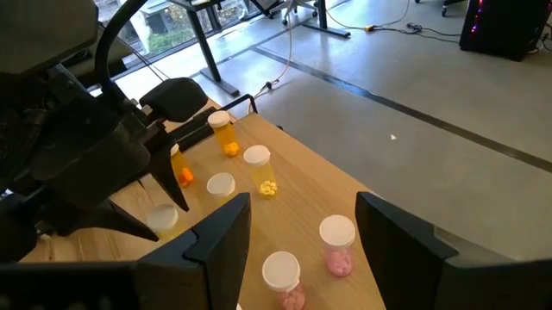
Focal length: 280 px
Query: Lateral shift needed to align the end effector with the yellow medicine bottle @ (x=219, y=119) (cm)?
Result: 8.8 cm left
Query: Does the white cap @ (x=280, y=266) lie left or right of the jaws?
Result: left
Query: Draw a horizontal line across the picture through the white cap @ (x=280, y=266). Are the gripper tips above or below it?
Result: above
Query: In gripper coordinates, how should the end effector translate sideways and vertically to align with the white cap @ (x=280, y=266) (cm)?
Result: 1.1 cm left, then 8.7 cm down
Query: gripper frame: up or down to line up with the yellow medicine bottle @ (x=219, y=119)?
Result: down
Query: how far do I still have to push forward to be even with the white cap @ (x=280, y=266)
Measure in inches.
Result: around 2.4 in
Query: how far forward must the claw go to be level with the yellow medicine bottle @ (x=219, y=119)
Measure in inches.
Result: around 9.6 in
